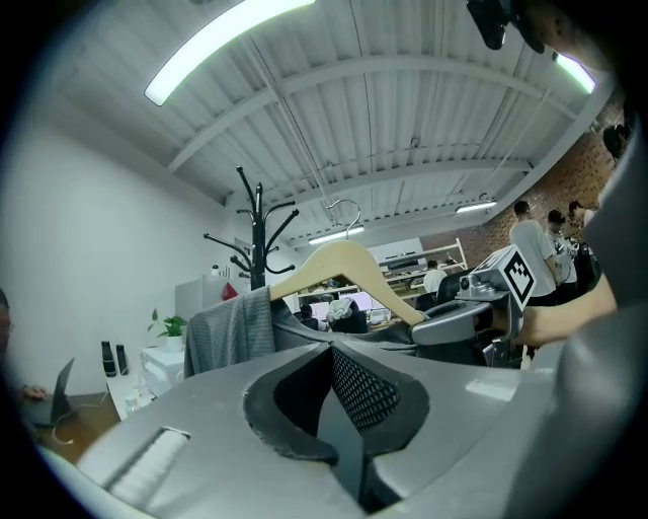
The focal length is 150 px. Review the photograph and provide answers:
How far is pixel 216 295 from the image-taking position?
3.437ft

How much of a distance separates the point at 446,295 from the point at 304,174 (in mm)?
2067

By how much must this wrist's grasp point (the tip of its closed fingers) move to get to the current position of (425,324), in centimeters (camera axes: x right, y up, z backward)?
(10.1, -1.6, -3.6)

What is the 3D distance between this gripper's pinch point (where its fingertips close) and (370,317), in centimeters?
253.7

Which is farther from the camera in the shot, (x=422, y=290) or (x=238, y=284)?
(x=422, y=290)

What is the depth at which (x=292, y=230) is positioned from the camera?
3.377 meters

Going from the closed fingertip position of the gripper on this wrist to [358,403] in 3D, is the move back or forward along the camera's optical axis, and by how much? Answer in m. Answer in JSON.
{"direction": "back", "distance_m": 0.042}

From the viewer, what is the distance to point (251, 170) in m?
1.661

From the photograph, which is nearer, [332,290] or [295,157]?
[295,157]

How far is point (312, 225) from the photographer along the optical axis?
3.284m

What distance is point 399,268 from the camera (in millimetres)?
3318

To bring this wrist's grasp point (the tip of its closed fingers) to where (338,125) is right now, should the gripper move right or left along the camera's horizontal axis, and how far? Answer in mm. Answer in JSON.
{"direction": "right", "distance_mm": 106}

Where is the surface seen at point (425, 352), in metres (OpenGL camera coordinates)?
(0.115, -0.105, -0.146)

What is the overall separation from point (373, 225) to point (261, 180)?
2.455 metres

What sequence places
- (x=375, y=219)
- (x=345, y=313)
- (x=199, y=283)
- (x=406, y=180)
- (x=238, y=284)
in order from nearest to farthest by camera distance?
(x=199, y=283) < (x=238, y=284) < (x=345, y=313) < (x=406, y=180) < (x=375, y=219)

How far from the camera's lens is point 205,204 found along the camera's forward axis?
1558mm

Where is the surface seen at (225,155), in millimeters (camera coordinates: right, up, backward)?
(-1170, 1226, -1343)

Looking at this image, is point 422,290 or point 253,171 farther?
point 422,290

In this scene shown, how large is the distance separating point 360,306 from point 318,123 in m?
2.732

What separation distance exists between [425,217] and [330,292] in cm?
271.5

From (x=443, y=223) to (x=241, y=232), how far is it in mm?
4284

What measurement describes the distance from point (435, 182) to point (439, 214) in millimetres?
1024

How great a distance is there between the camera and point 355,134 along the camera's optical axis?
4.543 ft

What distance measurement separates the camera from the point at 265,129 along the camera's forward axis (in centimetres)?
118.5

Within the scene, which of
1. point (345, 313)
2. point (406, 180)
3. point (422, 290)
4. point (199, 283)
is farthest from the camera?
point (422, 290)

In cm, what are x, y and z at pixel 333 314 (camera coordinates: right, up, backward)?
(6.5, -57.7, -163.8)

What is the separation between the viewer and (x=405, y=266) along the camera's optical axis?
329.7 cm
